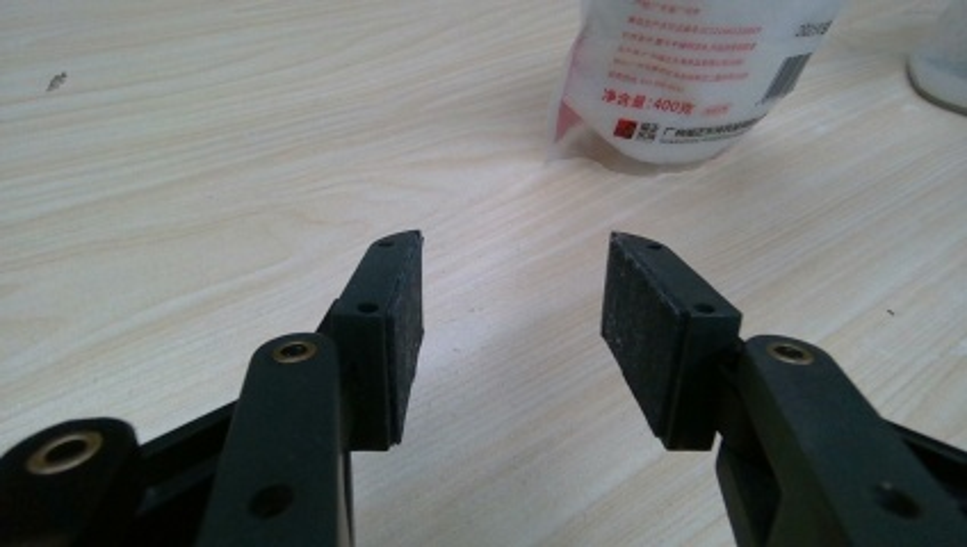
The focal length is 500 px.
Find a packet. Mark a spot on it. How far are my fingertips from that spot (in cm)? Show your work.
Where the fingertips would meet: at (505, 252), depth ~ 10.8 cm
Packet: at (683, 64), depth ~ 18.6 cm
Forward = object depth - fingertip depth = 18.6 - 10.8 = 7.8 cm
Right of the fingertips ~ 7.1 cm
Down from the fingertips ~ -7.4 cm
Total distance = sqrt(forward**2 + right**2 + down**2) = sqrt(7.8**2 + 7.1**2 + (-7.4)**2) = 12.9 cm
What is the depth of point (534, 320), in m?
0.175
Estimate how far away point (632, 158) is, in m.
0.223
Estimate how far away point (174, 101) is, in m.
0.228
